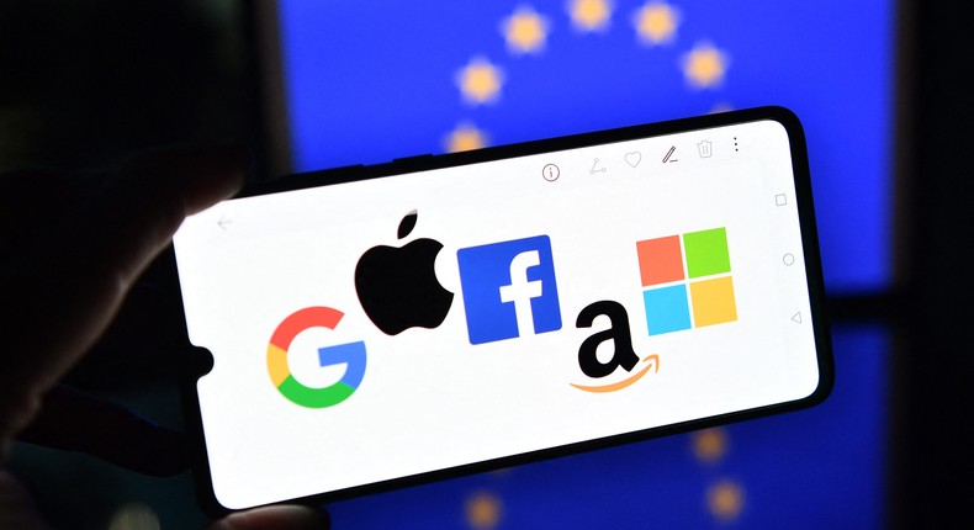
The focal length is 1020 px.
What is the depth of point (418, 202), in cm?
24.7
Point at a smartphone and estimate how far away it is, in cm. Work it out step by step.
Position in the image: (499, 305)
Edge pixels: (194, 379), (815, 245)
Span in pixels = sqrt((815 - 194)^2 + (379 - 245)^2) = 635 px
True span: about 15.6 cm
Depth = focal length * true span / span in pixels = 1020 * 15.6 / 635 = 25.1 cm
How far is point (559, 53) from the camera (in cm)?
25.9
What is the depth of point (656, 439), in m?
0.27
